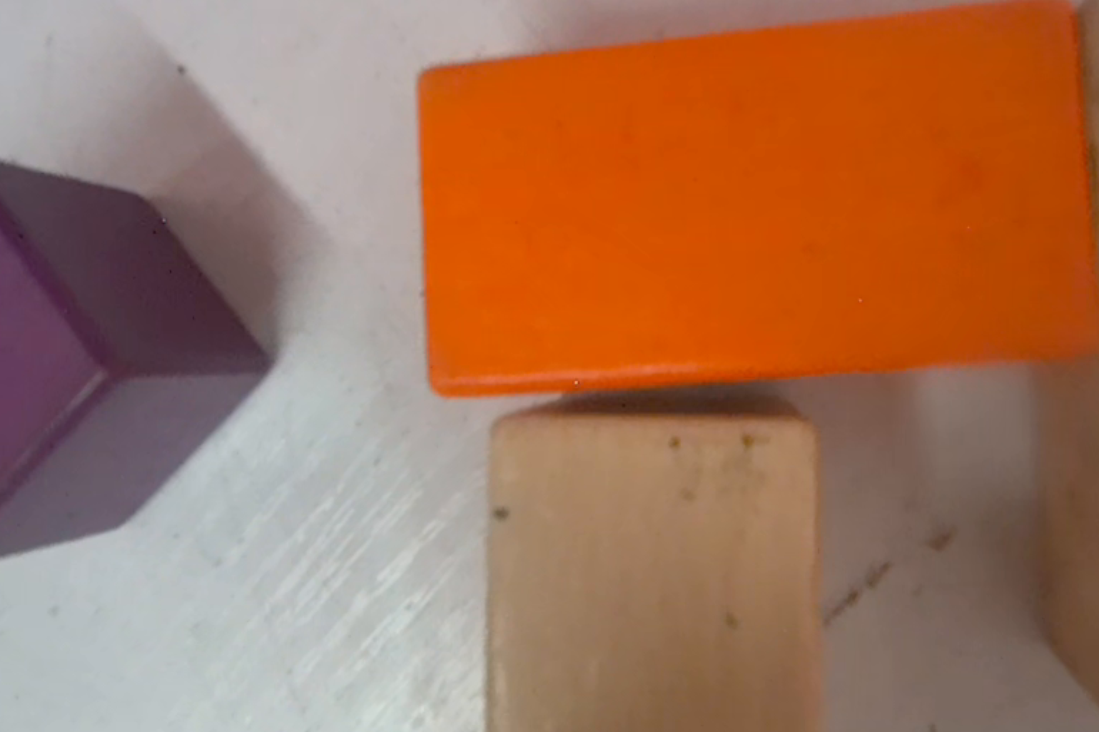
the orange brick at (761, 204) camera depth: 8.6 cm
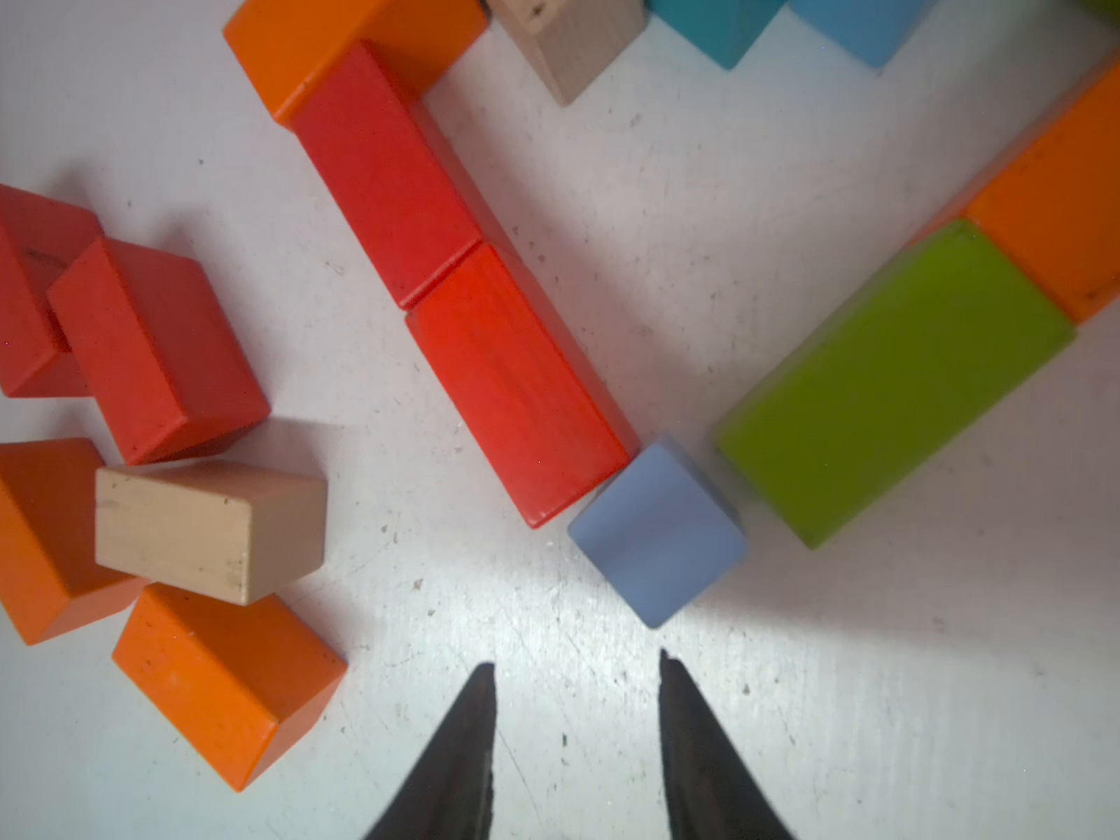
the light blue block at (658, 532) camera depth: 10.7 cm
